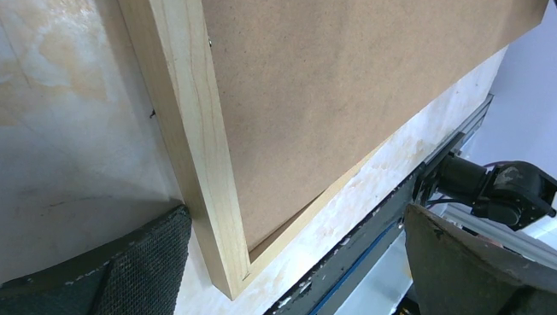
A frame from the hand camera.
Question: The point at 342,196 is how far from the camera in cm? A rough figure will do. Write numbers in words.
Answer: Twenty-nine centimetres.

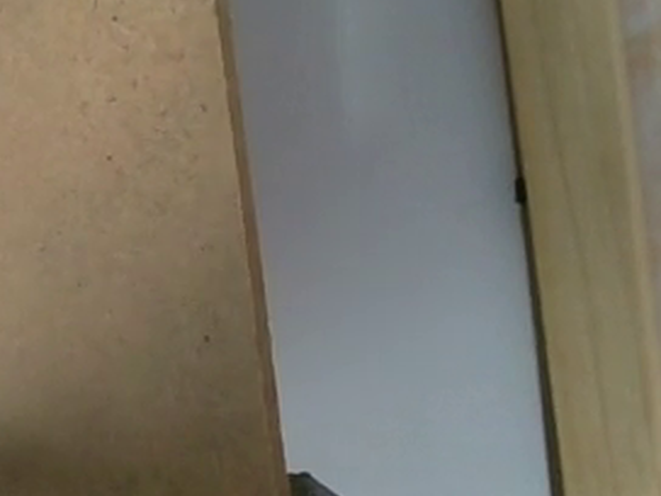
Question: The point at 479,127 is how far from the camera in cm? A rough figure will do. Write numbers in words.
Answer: Twenty centimetres.

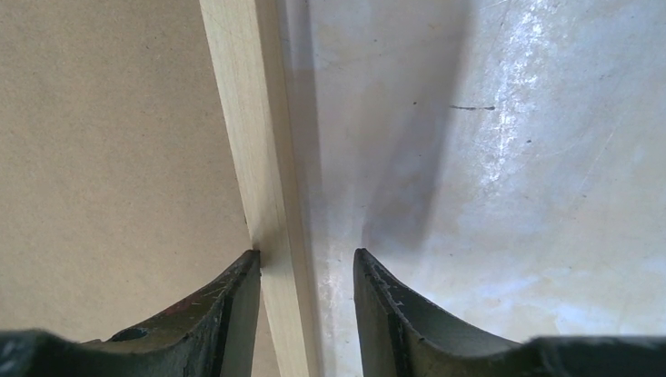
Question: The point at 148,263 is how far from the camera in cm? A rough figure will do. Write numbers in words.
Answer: Eighteen centimetres.

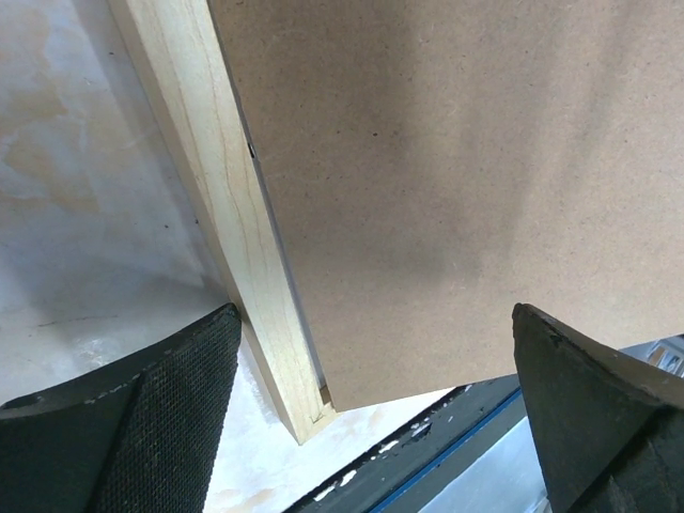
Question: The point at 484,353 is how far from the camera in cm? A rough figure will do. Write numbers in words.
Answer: Twenty-one centimetres.

